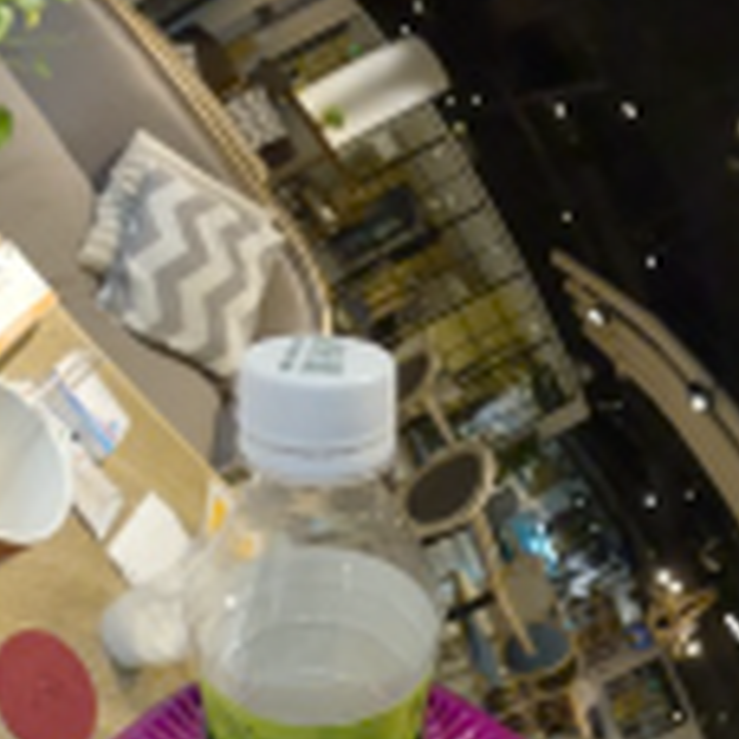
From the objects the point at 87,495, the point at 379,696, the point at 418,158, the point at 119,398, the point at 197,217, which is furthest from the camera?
the point at 418,158

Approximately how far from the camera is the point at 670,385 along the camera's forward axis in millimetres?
4107

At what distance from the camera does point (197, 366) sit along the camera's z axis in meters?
1.29

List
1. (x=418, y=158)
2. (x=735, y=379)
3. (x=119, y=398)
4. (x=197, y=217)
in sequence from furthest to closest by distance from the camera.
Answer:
(x=418, y=158) → (x=735, y=379) → (x=197, y=217) → (x=119, y=398)

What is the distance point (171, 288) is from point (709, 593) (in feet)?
17.47

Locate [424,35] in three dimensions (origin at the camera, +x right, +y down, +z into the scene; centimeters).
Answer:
(60.8, -330.3, 480.7)

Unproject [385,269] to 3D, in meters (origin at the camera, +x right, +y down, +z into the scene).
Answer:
(0.189, -1.117, 6.196)

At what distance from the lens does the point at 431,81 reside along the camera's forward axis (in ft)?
15.73

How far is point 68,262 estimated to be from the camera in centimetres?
101.3

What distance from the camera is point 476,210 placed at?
615.4 cm

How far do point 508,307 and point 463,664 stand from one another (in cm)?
398.8

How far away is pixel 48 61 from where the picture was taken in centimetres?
111.5

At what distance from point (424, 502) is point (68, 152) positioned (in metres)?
1.99

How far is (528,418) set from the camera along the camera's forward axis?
6.09 meters

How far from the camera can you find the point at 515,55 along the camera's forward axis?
402.2 cm

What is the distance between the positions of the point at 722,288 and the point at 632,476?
287.0cm

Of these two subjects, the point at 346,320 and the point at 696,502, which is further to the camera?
the point at 346,320

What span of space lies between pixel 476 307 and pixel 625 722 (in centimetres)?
474.5

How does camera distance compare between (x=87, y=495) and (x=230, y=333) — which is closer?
(x=87, y=495)

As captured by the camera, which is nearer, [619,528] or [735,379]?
[735,379]

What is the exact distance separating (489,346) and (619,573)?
2.84 meters

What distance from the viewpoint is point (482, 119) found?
532.1cm

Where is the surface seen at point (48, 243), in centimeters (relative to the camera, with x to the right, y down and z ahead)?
(-62.3, -27.7, 98.0)
